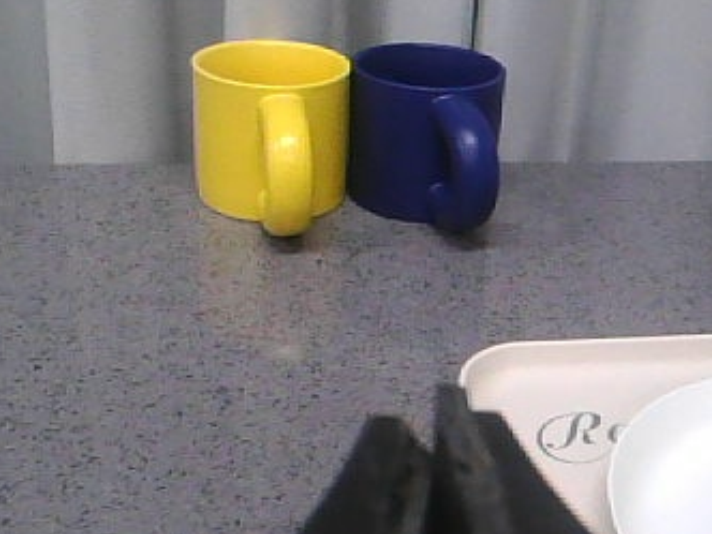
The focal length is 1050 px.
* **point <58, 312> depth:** 50.4cm
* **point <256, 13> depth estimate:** 62.8cm
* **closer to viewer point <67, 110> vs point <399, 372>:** Point <399, 372>
